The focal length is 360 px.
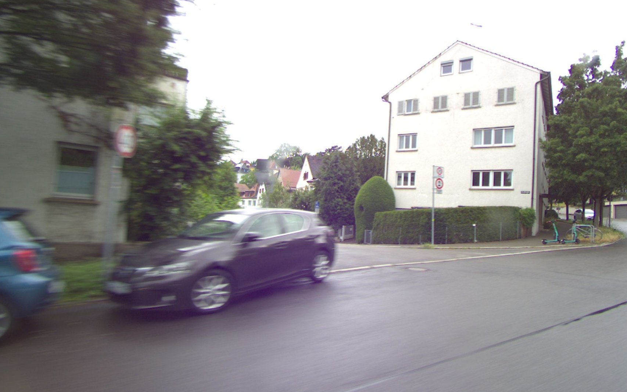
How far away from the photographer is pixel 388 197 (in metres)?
28.5

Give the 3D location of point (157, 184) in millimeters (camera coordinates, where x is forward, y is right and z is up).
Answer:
(10356, -4349, 298)

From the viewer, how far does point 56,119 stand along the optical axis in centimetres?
952

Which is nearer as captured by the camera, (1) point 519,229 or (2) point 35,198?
(2) point 35,198

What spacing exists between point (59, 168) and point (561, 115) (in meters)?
25.1

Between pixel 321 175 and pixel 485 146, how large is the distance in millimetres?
15199

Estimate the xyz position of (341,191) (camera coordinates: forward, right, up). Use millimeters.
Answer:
(34176, 2655, 400)

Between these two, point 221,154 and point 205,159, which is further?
point 221,154

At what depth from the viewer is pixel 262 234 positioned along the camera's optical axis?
263 inches

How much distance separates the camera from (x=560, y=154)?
2155cm

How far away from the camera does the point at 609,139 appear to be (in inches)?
758

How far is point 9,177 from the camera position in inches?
357

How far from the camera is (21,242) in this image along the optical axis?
4263mm

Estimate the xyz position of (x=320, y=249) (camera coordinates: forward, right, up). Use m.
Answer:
(7.39, 0.15, -1.05)

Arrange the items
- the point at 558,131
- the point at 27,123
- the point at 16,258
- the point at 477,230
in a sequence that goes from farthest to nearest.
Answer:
the point at 558,131 → the point at 477,230 → the point at 27,123 → the point at 16,258

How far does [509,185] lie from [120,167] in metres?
23.9

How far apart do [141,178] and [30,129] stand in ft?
10.4

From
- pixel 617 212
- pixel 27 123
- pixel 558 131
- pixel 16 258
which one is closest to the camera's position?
pixel 16 258

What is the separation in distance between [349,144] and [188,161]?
110ft

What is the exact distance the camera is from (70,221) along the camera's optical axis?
9618mm

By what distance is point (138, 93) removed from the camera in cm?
656

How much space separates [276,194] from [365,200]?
4189cm

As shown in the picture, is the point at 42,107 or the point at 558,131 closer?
the point at 42,107
